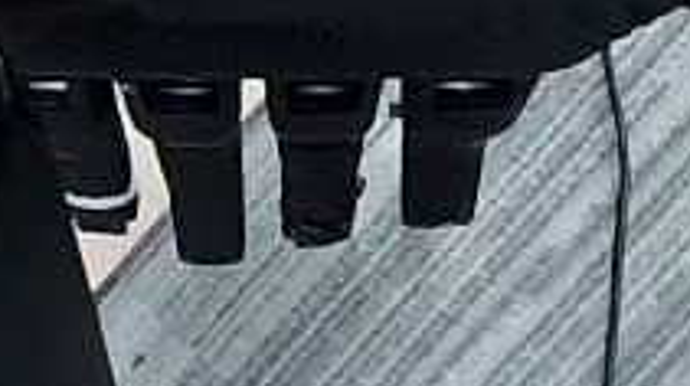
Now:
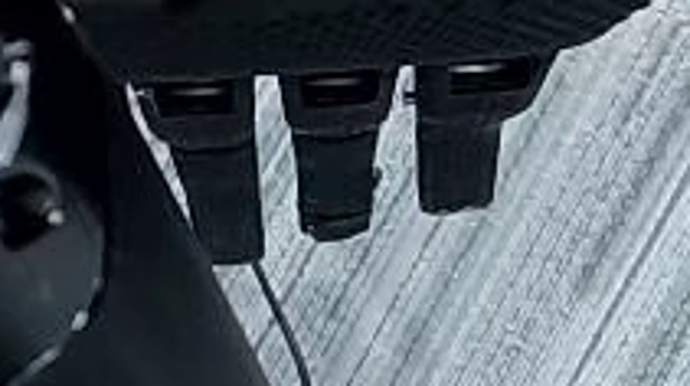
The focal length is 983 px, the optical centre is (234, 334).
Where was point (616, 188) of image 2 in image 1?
out of view
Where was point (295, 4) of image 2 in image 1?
on the gripper
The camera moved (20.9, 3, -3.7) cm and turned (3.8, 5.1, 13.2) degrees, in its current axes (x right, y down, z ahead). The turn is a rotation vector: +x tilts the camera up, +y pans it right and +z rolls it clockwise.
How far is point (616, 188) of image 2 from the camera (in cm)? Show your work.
Match in image 1: out of view, so can't triangulate
Depth ≈ 58.0 cm
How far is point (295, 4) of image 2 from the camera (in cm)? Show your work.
Match in image 1: it moves with the camera, so can't triangulate
Depth ≈ 6.6 cm
